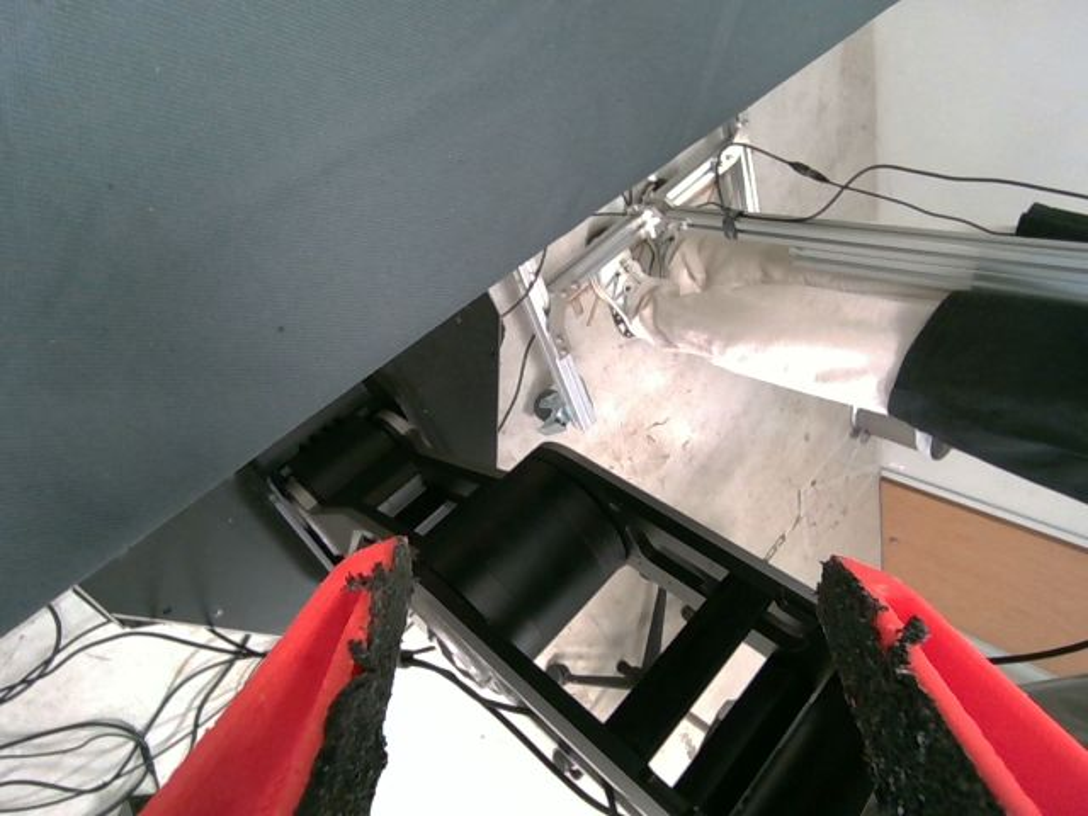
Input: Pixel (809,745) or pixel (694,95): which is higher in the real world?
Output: pixel (809,745)
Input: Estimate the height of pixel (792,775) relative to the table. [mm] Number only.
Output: 71
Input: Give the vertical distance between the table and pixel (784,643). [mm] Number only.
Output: 18
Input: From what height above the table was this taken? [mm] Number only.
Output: 193
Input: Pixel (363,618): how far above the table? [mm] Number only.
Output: 127
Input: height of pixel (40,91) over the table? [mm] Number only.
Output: 0
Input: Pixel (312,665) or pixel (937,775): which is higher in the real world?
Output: pixel (937,775)
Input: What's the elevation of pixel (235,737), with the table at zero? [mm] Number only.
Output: 135
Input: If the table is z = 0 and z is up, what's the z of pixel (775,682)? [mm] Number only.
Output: 21
